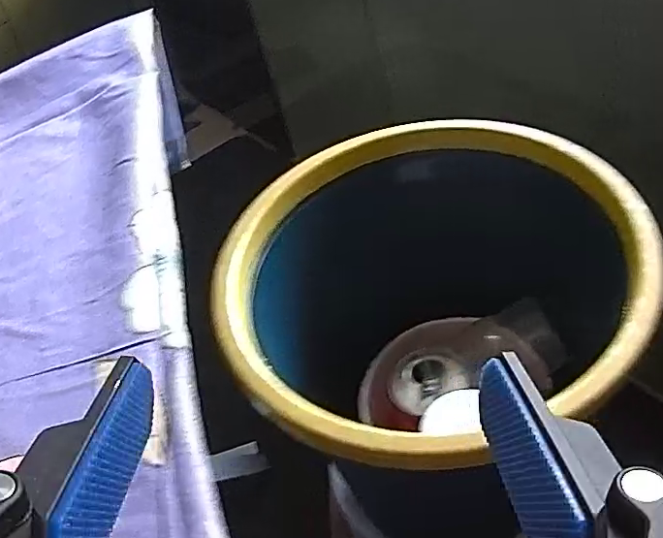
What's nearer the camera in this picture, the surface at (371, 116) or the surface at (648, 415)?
In the comparison between the surface at (371, 116) and the surface at (648, 415), the closer to the camera is the surface at (648, 415).

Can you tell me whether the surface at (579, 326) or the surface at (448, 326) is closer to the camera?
Of the surface at (579, 326) and the surface at (448, 326), the lower depth value goes to the surface at (579, 326).

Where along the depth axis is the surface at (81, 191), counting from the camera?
The surface at (81, 191) has a depth from the camera of 33.2 cm.

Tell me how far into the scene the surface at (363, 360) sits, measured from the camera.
From the viewpoint of this photo, the surface at (363, 360) is 43.8 cm away.

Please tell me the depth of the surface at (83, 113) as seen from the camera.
The range from the camera to the surface at (83, 113) is 40.6 cm.

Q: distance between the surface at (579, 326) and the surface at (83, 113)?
distance from the surface at (579, 326) to the surface at (83, 113) is roughly 37.4 cm

